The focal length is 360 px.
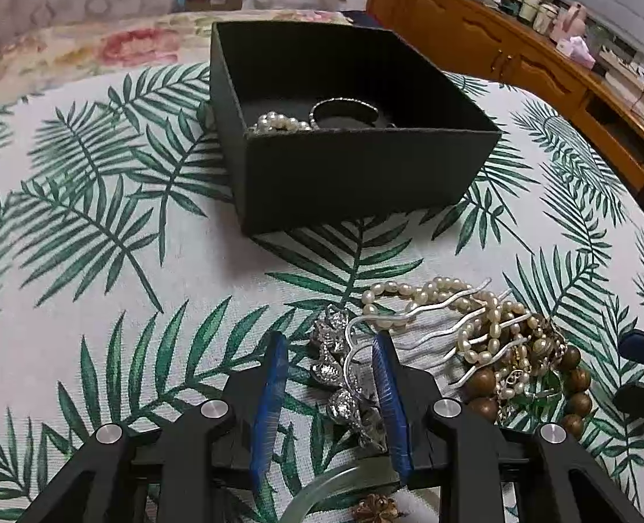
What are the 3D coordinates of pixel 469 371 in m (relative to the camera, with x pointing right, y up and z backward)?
(0.060, -0.046, -0.132)

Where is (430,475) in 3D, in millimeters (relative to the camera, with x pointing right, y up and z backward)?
(23, -46, -64)

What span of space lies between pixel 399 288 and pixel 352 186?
0.049 meters

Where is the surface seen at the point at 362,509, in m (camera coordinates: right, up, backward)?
(0.013, -0.085, -0.100)

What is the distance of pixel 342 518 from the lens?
9.9cm

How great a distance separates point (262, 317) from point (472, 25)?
1669 millimetres

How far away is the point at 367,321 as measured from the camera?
0.467 ft

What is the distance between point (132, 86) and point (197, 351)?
20.2 cm

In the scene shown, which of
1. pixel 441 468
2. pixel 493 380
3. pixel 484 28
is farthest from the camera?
pixel 484 28

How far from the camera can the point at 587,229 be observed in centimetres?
22.3

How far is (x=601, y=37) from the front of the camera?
0.942m

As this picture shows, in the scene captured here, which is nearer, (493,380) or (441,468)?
(441,468)

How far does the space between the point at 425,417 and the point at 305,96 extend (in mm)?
214

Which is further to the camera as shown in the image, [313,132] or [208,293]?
[208,293]

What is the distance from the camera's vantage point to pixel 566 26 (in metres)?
0.987

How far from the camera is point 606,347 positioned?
16.1 cm

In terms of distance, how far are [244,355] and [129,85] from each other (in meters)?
0.214

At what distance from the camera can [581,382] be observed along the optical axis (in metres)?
0.133

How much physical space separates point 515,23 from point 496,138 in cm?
154.2

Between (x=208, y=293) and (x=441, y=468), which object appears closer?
(x=441, y=468)

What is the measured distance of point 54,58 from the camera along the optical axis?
69.6cm

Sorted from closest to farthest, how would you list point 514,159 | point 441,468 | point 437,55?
1. point 441,468
2. point 514,159
3. point 437,55

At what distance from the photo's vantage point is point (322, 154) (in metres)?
0.128
